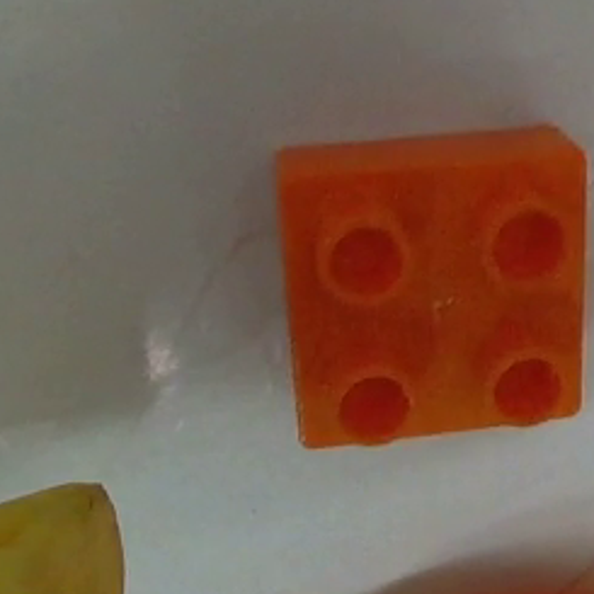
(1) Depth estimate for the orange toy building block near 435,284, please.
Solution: It's 10cm away.
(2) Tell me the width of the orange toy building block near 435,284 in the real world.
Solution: That'd be about 3cm.
